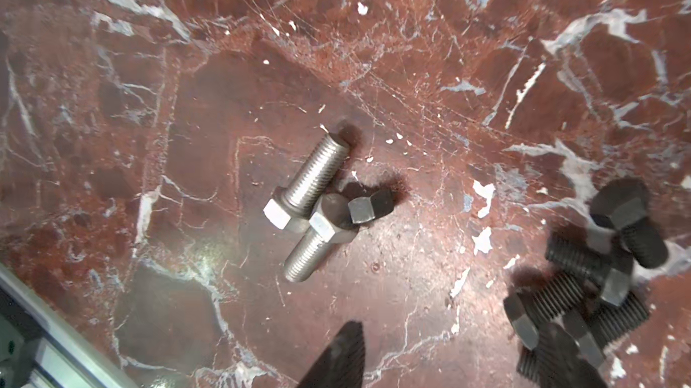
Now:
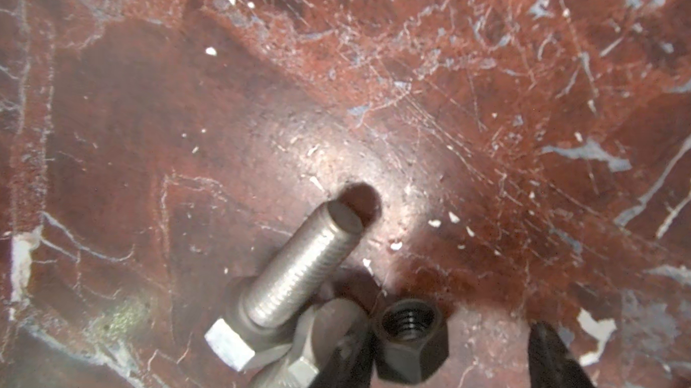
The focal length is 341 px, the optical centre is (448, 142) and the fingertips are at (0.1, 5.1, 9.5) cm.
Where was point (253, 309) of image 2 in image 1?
[290, 197]
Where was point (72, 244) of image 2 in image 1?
[179, 194]
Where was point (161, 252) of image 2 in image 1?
[233, 189]
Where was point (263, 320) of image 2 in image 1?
[296, 203]
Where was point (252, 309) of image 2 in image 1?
[290, 197]
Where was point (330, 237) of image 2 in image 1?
[332, 148]
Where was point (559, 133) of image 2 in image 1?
[447, 79]
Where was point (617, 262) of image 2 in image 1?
[488, 148]
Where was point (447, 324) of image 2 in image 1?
[403, 203]
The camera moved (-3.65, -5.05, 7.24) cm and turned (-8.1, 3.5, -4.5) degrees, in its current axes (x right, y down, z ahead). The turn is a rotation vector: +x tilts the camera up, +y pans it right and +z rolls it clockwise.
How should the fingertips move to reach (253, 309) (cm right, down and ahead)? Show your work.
Match in image 1: (290, 197)
Lens distortion: small
Without the rotation = (290, 197) rotated by (8.1, -3.5, 4.5) degrees = (264, 136)
Disparity in y = 136 - 309 = -173 px
Pixels from centre = 136 - 142 = -6 px
Depth = (focal length * move down - pixels from centre * move ahead) / disparity = (341 * (-5.05) - (-6) * 7.24) / (-173) = (-1722.05 - (-43.44)) / (-173) = -1678.61 / (-173) = 9.7 cm
Right of the camera: about -5.6 cm
Down from the camera: about 4.5 cm
From the fingertips = (right, down, depth) - fingertips = (-5.6, 4.5, 9.7) - (0.1, 5.1, 9.5) = (-5.7, -0.6, 0.2) cm
Between the fingers? no
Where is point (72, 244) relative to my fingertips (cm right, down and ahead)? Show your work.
Match in image 1: (179, 194)
Lens distortion: small
Without the rotation = (179, 194) rotated by (8.1, -3.5, 4.5) degrees = (144, 124)
Disparity in y = 124 - 244 = -120 px
Pixels from centre = 124 - 142 = -18 px
Depth = (focal length * move down - pixels from centre * move ahead) / disparity = (341 * (-5.05) - (-18) * 7.24) / (-120) = (-1722.05 - (-130.32)) / (-120) = -1591.73 / (-120) = 13.3 cm
Right of the camera: about -14.7 cm
Down from the camera: about 3.7 cm
From the fingertips = (right, down, depth) - fingertips = (-14.7, 3.7, 13.3) - (0.1, 5.1, 9.5) = (-14.8, -1.4, 3.8) cm
Between the fingers? no
